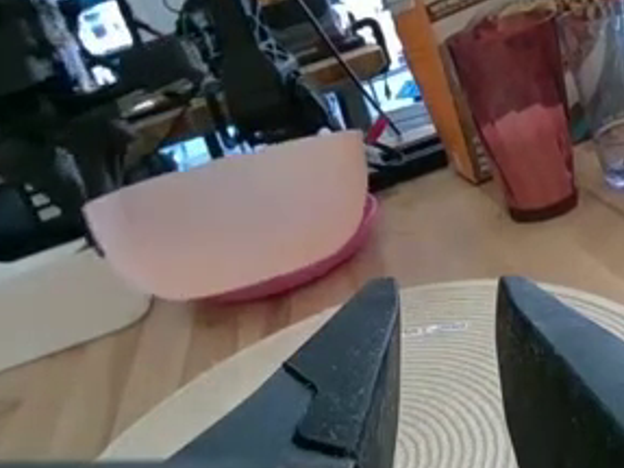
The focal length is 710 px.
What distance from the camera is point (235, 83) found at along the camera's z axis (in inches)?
26.75

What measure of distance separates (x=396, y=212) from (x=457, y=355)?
280mm

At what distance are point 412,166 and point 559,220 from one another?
0.811ft

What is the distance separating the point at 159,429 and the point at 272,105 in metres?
0.337

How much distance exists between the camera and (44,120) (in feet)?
1.390

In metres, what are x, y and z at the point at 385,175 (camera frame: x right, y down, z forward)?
(0.083, -0.065, 0.773)

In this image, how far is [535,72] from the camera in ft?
1.719

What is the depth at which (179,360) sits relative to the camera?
56.1cm

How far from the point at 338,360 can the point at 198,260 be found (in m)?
0.386

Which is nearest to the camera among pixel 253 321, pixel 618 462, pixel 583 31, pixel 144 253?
pixel 618 462

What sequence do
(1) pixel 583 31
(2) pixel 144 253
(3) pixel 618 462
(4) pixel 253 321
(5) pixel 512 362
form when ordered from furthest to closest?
(4) pixel 253 321 → (1) pixel 583 31 → (2) pixel 144 253 → (5) pixel 512 362 → (3) pixel 618 462

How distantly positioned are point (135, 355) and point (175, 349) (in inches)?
1.55

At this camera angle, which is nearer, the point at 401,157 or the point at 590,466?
the point at 590,466

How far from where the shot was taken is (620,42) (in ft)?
1.636

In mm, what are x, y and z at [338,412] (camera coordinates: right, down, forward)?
(3, 16, 66)

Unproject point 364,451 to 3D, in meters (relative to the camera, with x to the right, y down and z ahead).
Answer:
(0.005, 0.020, 0.066)

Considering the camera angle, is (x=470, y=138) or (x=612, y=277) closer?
(x=612, y=277)

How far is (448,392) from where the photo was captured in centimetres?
39.6

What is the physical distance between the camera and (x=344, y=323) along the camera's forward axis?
0.089 m

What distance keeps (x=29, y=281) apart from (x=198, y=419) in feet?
0.776

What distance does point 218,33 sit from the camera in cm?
66.5

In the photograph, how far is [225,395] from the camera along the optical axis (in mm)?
482

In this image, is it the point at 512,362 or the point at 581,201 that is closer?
the point at 512,362
